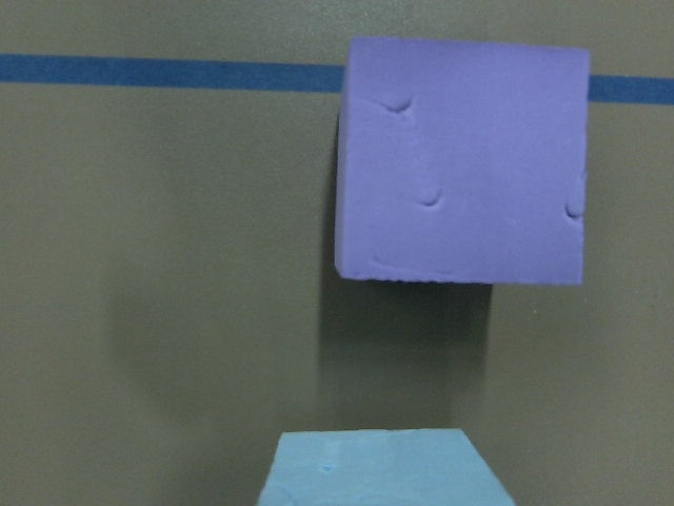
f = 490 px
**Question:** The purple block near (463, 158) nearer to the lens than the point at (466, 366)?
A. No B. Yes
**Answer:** B. Yes

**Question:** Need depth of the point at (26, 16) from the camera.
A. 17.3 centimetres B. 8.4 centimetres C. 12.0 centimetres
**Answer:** A. 17.3 centimetres

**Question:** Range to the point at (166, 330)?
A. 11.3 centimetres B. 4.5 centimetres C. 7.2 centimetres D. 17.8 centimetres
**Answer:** D. 17.8 centimetres

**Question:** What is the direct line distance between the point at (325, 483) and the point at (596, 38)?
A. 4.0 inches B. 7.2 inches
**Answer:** B. 7.2 inches

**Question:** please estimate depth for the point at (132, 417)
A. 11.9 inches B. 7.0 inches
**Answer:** B. 7.0 inches

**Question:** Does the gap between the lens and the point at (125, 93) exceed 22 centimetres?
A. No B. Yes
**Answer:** A. No

